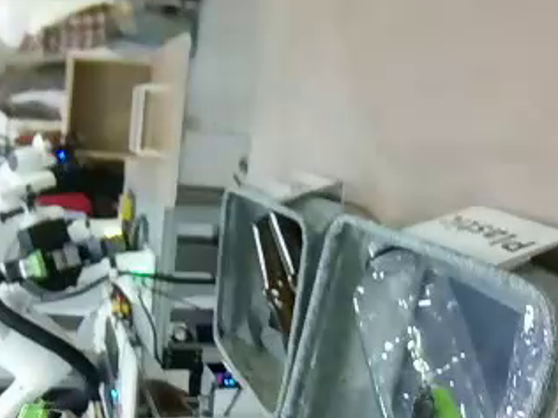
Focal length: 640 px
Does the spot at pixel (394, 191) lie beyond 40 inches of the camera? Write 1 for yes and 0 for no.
0
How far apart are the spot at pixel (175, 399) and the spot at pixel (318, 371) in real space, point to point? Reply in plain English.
approx 83.6 inches
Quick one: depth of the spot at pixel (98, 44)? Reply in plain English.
The depth is 161.1 inches.
